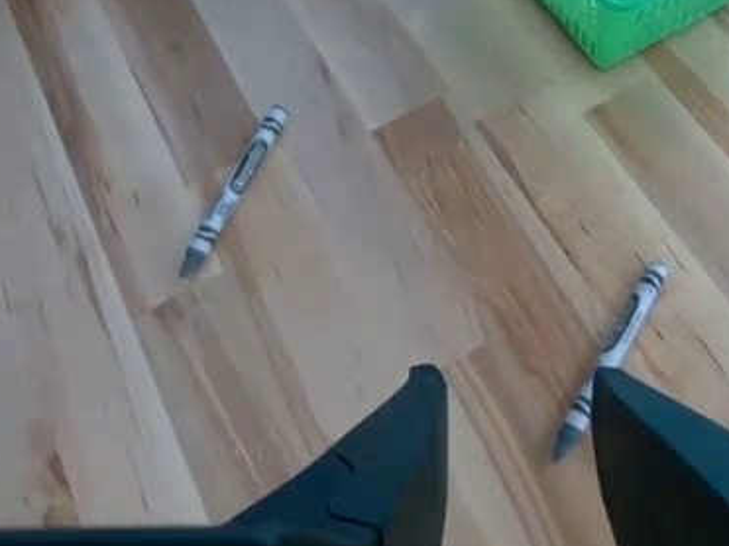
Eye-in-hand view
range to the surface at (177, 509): 0.257 m.
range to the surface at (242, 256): 0.295 m.
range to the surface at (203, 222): 0.303 m.
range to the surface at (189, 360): 0.280 m.
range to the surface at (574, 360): 0.247 m.
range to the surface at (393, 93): 0.314 m.
